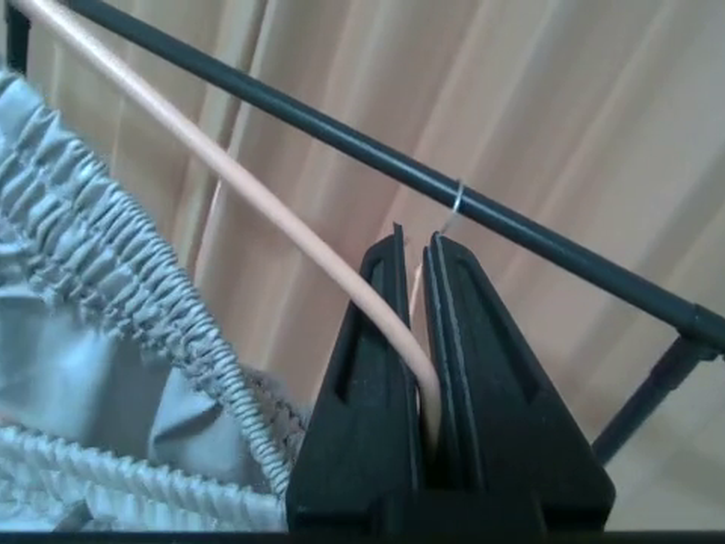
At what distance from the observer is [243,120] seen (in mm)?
719

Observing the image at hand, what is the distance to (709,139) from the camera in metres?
0.538

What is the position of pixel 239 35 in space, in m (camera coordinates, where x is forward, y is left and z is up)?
(0.699, 0.174, 0.335)

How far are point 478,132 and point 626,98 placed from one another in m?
0.177

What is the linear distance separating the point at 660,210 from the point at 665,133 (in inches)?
3.74

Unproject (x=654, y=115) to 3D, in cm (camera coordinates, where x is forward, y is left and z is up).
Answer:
(54.8, -33.7, 18.0)

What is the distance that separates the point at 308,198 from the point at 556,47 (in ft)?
1.281

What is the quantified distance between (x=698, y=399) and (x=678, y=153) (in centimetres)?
37.2

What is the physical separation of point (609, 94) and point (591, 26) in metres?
0.078

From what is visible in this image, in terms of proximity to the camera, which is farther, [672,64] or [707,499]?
[707,499]

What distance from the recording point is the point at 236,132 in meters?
0.731

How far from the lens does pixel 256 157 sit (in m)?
0.751

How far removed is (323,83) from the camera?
0.674m

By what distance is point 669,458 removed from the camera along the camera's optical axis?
742 mm

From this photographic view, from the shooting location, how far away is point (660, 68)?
526 millimetres

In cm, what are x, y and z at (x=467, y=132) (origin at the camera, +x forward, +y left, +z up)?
(64.5, -13.9, 18.5)

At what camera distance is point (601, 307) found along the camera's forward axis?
2.186ft

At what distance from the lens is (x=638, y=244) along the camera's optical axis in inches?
24.29

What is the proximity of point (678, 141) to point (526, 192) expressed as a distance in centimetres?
18.2
